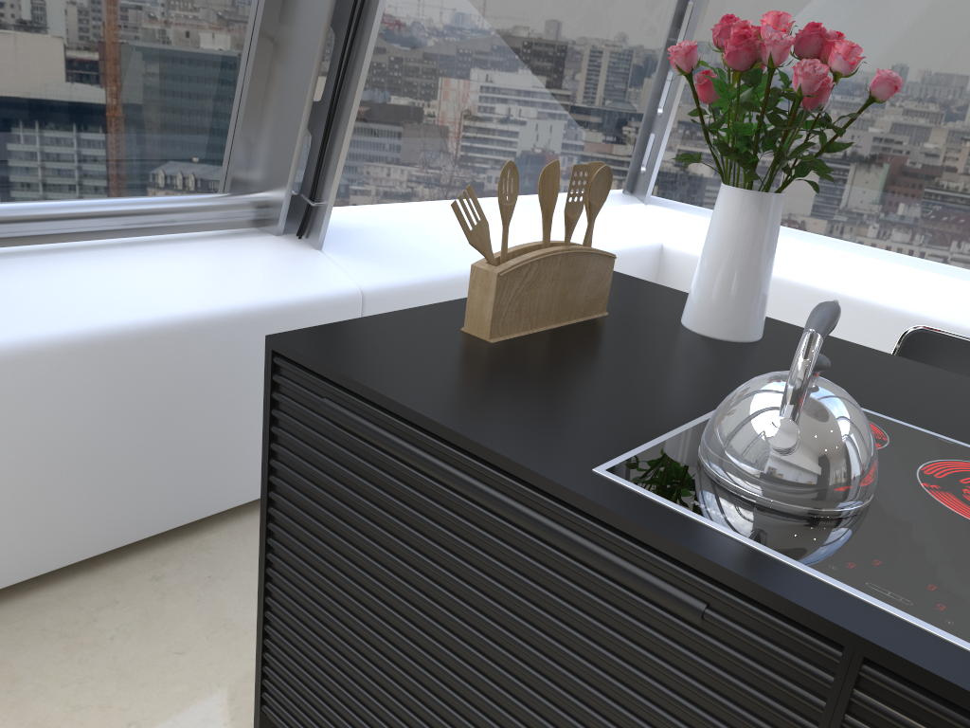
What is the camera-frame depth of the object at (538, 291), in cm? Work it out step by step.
Edges: (467, 303), (613, 268)
Actual size across the view ≈ 28.2 cm
Apparent size = √((613 − 467)² + (303 − 268)²) = 150 px
Focal length ≈ 840 px
Depth = focal length × actual size / apparent size = 840 × 28.2 / 150 = 157.9 cm
